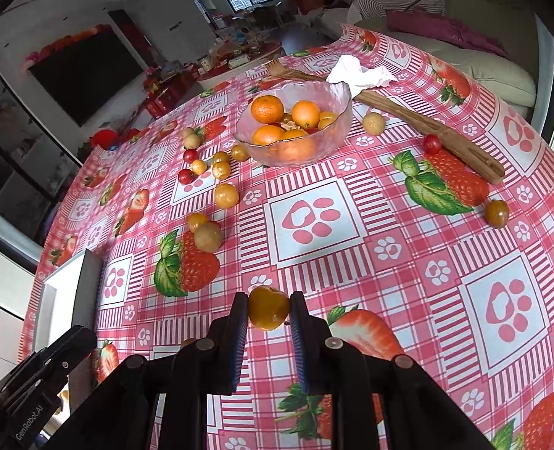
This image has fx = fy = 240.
The long wooden spoon located at (x=437, y=129) — depth? Measure in millimetres.
Answer:
184
How far does the camera sit from the crumpled tissue located at (x=353, y=74)? Measure in millimetres.
Answer:
250
Is the yellow-orange fruit located at (x=268, y=308) nearer the camera than the spot at (x=372, y=200), or is it the reverse?
Answer:
yellow-orange fruit located at (x=268, y=308)
Which one's further back, the spot at (x=428, y=347) or the spot at (x=183, y=66)?
Answer:
spot at (x=183, y=66)
Given the spot at (x=266, y=274) and the spot at (x=158, y=251), return the one closer to the camera.
Answer:
spot at (x=266, y=274)
Estimate depth: the spot at (x=346, y=183). Measure in millimetres.
Answer:
198
how far is it the spot at (x=346, y=183) to the long wooden spoon located at (x=437, y=129)
Measure in millimetres.
Answer:
122
